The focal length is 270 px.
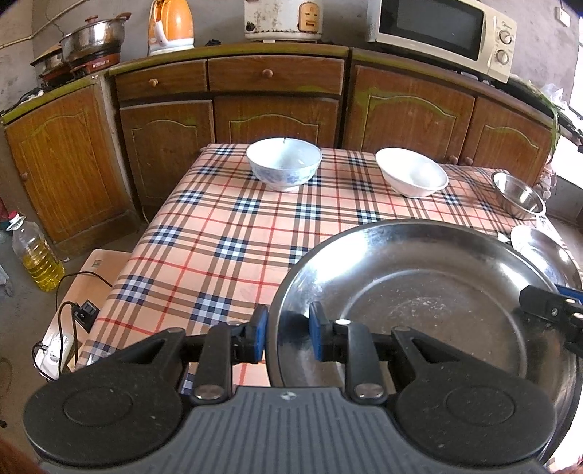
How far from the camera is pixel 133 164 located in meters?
0.885

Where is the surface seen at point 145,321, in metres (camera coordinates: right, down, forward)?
(-0.163, 0.082, 0.268)

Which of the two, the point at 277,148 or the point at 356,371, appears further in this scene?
the point at 277,148

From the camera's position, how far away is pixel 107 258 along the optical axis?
519 millimetres

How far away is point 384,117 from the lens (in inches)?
26.95

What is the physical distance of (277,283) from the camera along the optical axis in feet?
1.123

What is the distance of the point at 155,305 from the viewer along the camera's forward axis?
0.286m

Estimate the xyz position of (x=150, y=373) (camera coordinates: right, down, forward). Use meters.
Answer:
(-0.038, 0.034, 0.062)

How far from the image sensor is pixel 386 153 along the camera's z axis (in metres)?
0.520

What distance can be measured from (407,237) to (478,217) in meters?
0.395

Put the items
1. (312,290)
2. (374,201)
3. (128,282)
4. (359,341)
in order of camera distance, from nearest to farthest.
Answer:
(359,341) → (312,290) → (128,282) → (374,201)

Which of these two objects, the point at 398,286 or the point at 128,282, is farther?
the point at 128,282

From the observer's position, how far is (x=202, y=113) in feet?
2.408

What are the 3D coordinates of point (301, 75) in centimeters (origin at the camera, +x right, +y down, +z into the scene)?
(2.9, -46.1, 62.0)

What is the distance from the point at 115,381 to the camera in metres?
0.055

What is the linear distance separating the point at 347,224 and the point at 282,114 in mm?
479

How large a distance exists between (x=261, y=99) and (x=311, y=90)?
0.491 ft

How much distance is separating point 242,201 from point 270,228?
0.083m

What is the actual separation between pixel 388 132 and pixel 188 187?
1.914 feet

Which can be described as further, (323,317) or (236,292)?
(236,292)

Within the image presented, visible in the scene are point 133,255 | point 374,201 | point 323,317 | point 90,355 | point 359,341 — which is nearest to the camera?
point 359,341

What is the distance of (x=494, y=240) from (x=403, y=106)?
2.070 feet

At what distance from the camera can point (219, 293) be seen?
12.65 inches
